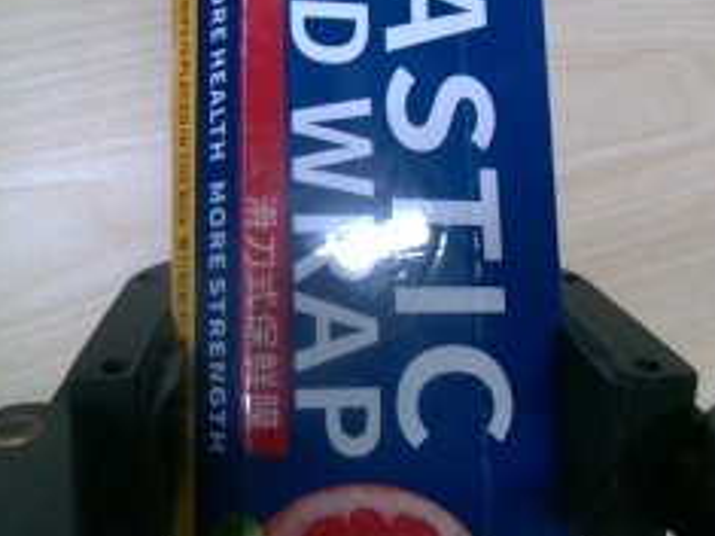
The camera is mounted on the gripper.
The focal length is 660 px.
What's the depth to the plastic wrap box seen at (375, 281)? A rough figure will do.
79 millimeters.
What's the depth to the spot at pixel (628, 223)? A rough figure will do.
234 millimeters.
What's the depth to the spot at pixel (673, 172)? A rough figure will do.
237 millimeters.
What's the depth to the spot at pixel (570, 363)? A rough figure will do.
83 millimeters.
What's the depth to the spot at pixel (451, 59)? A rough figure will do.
86 millimeters.
